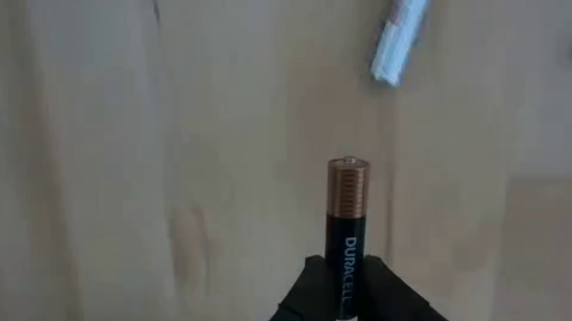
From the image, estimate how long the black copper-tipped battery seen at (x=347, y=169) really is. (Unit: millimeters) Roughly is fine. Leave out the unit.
38
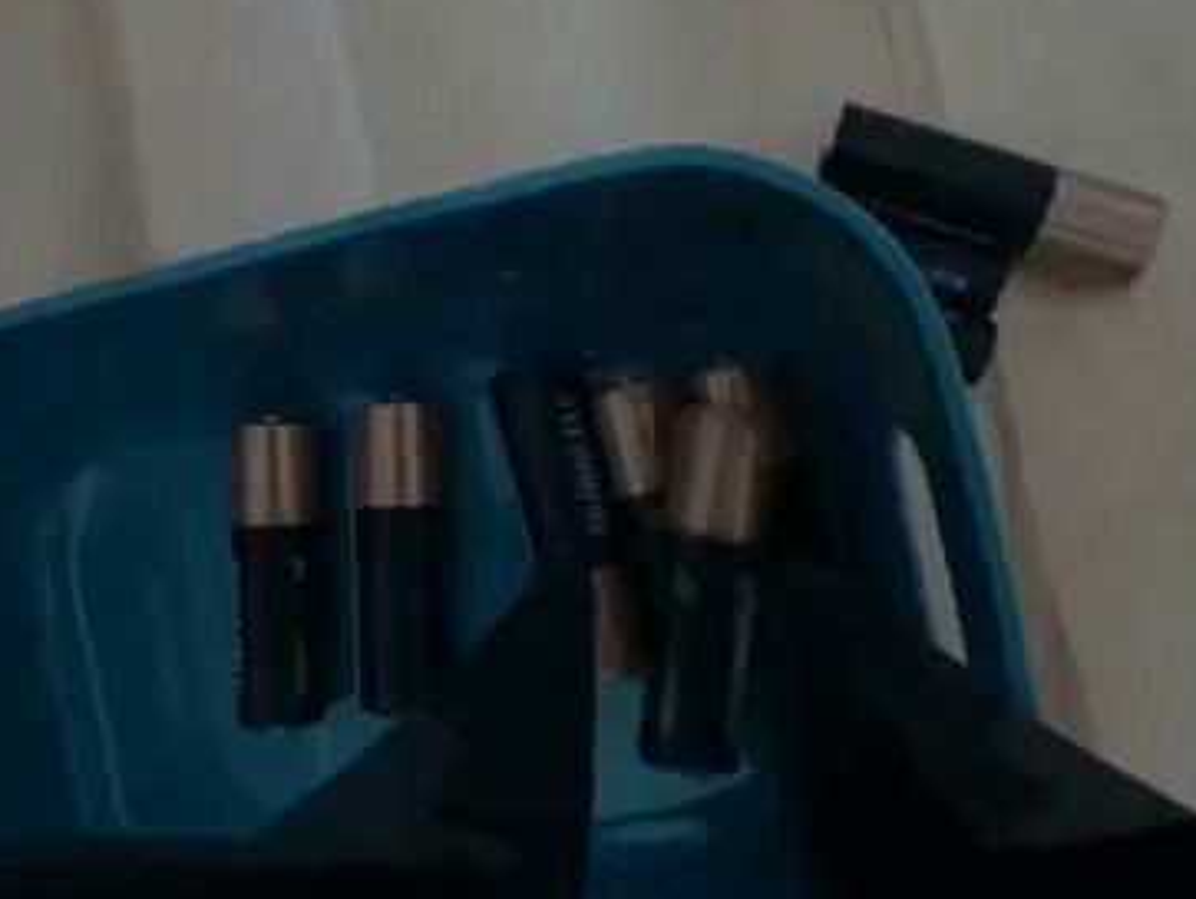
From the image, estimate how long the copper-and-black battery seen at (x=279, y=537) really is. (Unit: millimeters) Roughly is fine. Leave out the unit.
48
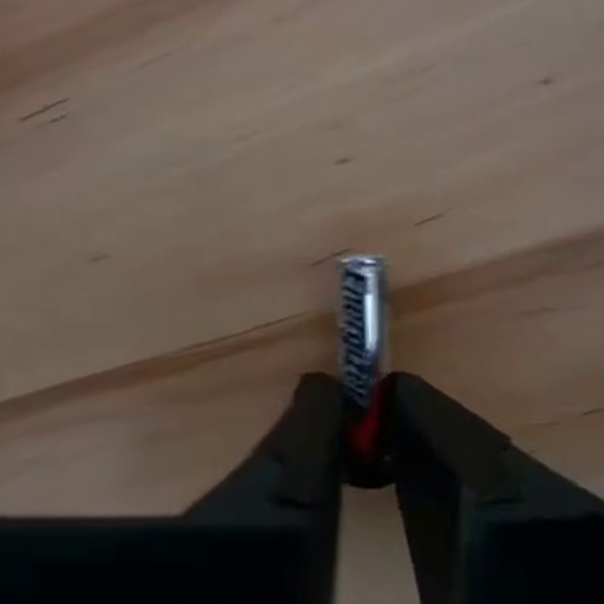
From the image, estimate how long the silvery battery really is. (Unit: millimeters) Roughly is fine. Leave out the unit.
26
